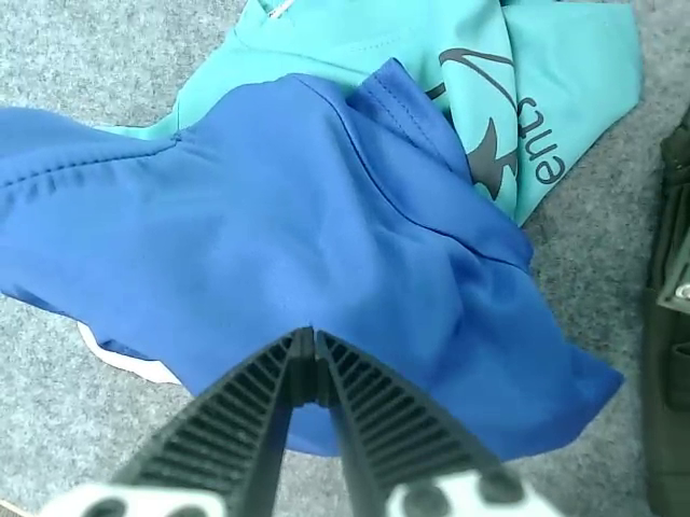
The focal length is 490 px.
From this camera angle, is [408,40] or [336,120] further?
[408,40]

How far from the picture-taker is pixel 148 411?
264 millimetres

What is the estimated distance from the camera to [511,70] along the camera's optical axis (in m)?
0.213

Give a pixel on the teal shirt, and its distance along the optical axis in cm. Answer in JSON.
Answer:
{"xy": [561, 87], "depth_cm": 21.7}

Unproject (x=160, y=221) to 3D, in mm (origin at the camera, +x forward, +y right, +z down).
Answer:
(156, -59, -13)

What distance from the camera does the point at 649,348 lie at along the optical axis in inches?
8.89

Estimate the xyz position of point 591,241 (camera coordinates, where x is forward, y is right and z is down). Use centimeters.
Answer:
(23.4, 11.9, -0.9)

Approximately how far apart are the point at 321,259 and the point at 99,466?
0.197 m

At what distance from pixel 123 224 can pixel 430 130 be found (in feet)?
0.402

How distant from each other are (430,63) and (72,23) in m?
0.208

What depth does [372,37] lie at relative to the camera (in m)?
0.222

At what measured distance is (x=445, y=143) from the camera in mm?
200

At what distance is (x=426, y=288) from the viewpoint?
0.161m

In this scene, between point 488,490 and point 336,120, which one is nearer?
point 488,490

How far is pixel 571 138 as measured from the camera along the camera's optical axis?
0.710 feet

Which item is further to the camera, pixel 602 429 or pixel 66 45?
pixel 66 45

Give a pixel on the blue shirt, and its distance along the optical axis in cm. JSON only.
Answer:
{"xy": [268, 214], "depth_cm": 17.3}

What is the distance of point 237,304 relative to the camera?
0.510 feet

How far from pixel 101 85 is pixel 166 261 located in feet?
0.574
